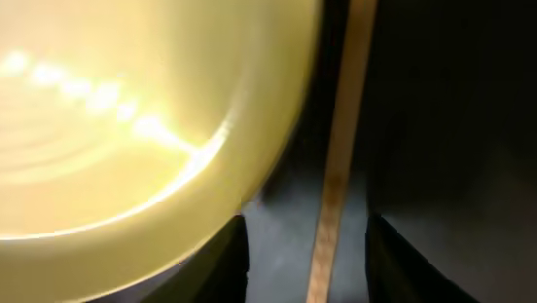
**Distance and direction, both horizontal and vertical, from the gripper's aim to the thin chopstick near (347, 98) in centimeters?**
right 1.4, then up 4.0

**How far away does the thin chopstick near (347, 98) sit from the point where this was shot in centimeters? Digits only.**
9.3

